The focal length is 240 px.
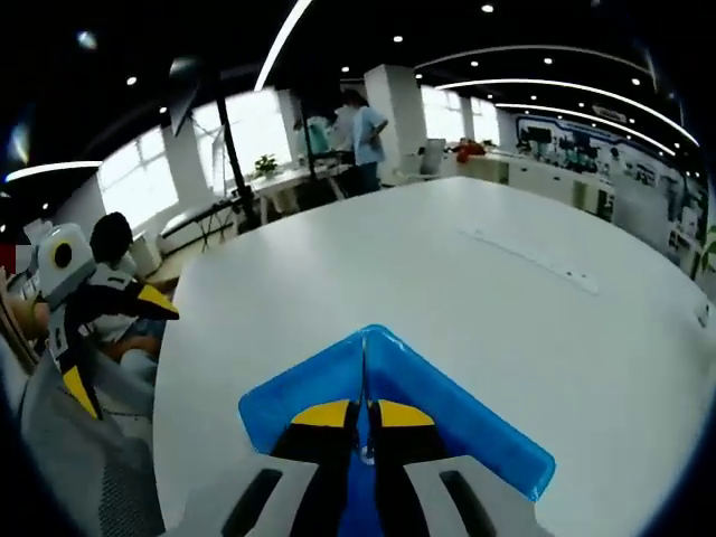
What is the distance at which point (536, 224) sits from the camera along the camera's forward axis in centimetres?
43.9

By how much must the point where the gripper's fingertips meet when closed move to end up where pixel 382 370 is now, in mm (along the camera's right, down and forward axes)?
(13, 9, 59)

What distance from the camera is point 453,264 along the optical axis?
337 mm

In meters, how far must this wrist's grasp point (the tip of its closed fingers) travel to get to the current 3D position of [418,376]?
0.043

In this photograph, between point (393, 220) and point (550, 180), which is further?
point (550, 180)

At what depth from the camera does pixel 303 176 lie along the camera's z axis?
1.758 m

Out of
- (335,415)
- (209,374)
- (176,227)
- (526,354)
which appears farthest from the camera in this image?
(176,227)

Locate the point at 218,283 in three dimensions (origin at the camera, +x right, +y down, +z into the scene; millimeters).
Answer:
(-269, -3, 389)

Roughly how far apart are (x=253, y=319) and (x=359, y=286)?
0.495 ft

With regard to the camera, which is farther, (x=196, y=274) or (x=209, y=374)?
(x=196, y=274)

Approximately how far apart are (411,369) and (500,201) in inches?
25.81

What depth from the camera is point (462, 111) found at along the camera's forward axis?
153.65 inches

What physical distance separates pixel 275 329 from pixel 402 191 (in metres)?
0.664

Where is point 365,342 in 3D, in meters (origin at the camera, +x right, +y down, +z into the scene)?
(0.003, 0.044, 0.178)

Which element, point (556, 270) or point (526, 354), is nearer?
point (526, 354)

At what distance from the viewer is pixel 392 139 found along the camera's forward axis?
313.7 centimetres

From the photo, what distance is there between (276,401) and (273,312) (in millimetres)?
168

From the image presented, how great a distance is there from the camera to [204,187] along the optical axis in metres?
3.016

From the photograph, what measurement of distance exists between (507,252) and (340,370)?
343mm

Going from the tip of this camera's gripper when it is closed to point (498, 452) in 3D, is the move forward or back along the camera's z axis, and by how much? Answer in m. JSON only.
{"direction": "back", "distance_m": 0.026}

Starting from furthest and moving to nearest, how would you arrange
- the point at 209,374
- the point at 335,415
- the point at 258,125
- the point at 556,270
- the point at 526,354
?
the point at 258,125, the point at 556,270, the point at 209,374, the point at 526,354, the point at 335,415

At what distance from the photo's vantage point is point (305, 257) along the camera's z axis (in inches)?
16.46

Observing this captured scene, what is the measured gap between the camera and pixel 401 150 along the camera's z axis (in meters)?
3.227

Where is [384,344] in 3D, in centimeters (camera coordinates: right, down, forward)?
(1.7, 4.4, 17.3)

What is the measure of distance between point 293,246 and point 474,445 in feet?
1.494

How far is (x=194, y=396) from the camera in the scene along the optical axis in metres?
0.188

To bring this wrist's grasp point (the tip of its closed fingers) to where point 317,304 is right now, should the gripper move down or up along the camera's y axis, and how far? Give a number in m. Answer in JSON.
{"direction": "up", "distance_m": 0.036}
